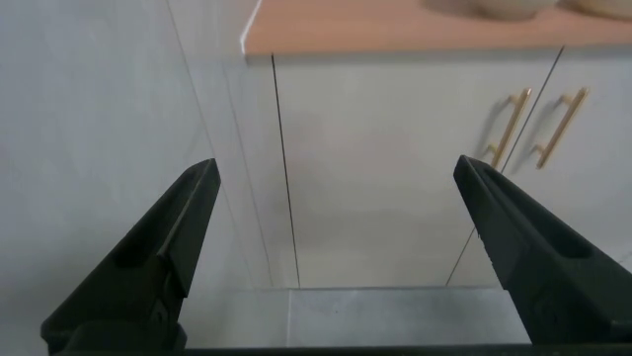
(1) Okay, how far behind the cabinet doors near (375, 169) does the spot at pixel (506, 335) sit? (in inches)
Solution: by 13.1 in
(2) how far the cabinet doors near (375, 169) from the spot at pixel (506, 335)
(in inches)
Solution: Estimated: 27.0 in.
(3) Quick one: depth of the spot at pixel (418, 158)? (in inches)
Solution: Around 20.1 in.
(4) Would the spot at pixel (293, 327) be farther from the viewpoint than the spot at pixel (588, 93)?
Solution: yes
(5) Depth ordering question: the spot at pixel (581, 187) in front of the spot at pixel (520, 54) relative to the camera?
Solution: no
